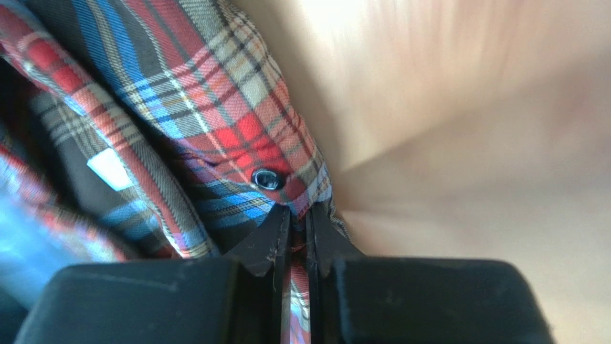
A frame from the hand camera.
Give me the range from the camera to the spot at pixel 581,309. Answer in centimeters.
12.6 cm
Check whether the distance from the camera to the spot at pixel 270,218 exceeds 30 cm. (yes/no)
no
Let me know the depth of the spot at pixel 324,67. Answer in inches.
4.6 in
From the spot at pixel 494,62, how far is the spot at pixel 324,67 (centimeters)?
5.6 cm
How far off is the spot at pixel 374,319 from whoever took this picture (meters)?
0.035 m
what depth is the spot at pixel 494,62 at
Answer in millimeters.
94 mm
